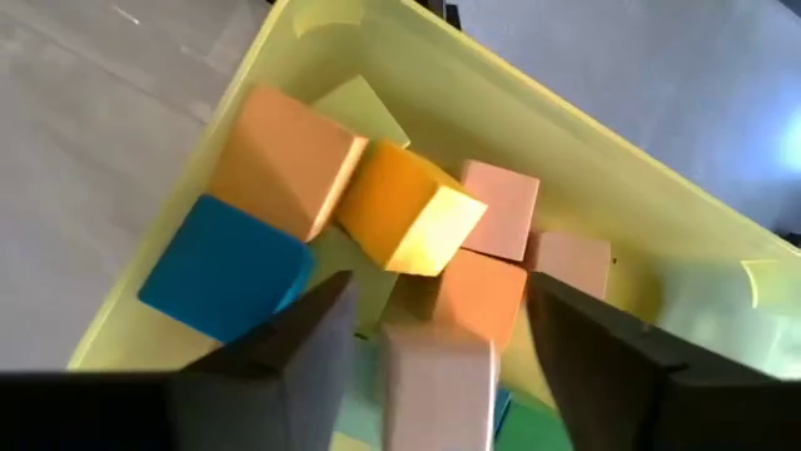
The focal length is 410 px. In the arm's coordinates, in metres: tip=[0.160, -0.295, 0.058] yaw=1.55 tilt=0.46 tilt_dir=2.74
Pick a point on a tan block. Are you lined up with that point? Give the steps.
Tan block: pixel (437, 383)
Spot straight below the gripper: (417, 289)
Error right in the image ≈ 0.003 m
Error up in the image ≈ -0.025 m
Image right, in the arm's axes = (cos(yaw), sin(yaw)) = (cos(1.55), sin(1.55)) = (0.021, 1.000)
Image up, in the arm's axes = (-sin(yaw), cos(yaw)) = (-1.000, 0.021)
Move = error right × image right + error up × image up = 0.003 × (0.021, 1.000) + (-0.025) × (-1.000, 0.021) = (0.025, 0.002) m
New position = tip + move = (0.160, -0.295) + (0.025, 0.002) = (0.185, -0.293) m
Length of the move = √(0.025² + 0.002²) = 0.025 m
Lined up (within 0.02 m)? 0.025 ≥ 0.02, so no
